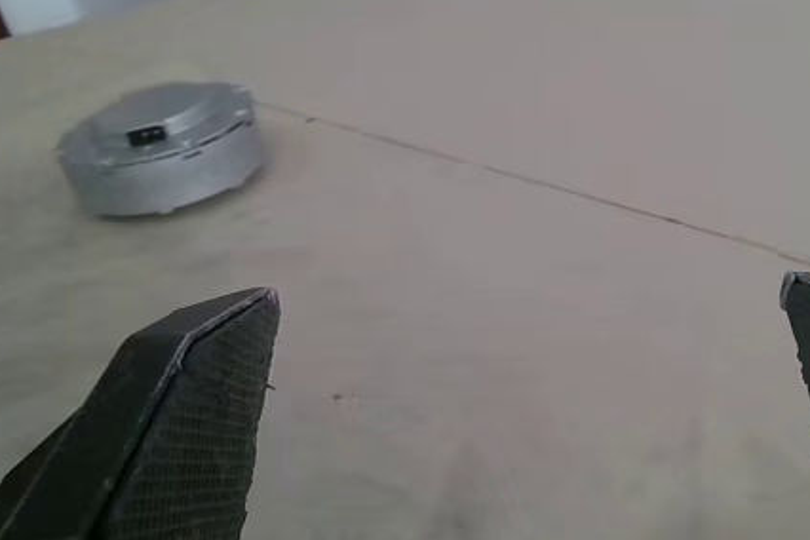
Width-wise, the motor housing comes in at 3.5 inches.
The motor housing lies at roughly 12.8 inches from the camera.
